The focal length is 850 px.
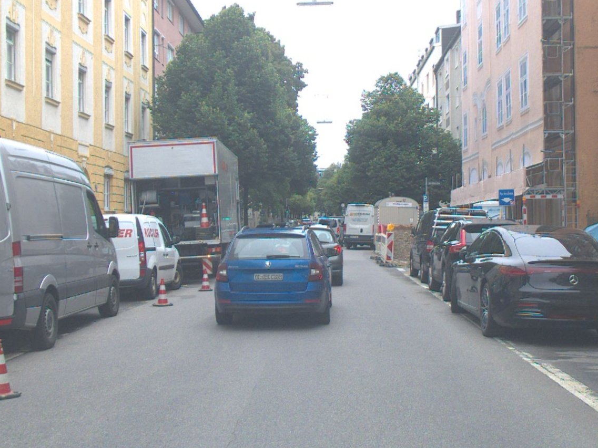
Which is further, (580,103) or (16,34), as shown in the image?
(580,103)

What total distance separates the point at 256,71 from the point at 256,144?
390 cm

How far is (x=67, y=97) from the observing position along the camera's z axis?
107 ft

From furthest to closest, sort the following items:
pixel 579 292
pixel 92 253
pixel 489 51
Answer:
pixel 489 51 → pixel 92 253 → pixel 579 292

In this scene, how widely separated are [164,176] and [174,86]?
19.6 meters

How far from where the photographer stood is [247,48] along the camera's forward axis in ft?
141

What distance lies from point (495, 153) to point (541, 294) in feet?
101

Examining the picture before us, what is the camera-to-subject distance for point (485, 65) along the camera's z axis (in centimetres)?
4260

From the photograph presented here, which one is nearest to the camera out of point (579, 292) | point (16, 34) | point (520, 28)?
point (579, 292)

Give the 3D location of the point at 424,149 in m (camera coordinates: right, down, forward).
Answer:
(8.64, -4.89, 58.25)

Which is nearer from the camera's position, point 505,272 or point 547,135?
point 505,272

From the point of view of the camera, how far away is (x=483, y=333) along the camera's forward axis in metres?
12.2

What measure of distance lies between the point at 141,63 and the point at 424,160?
849 inches

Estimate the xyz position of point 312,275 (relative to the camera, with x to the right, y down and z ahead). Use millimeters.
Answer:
(195, 704, 12090)

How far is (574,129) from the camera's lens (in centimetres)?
3125

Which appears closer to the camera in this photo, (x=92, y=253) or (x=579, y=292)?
(x=579, y=292)

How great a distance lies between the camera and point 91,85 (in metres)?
35.9

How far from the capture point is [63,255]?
11.7m

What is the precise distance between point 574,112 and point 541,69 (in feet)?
6.63

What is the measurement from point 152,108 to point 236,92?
4982 mm

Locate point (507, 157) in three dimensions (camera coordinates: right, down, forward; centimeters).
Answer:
(937, -284, 3795)

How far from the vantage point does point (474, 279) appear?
43.1ft

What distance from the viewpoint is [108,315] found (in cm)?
1476
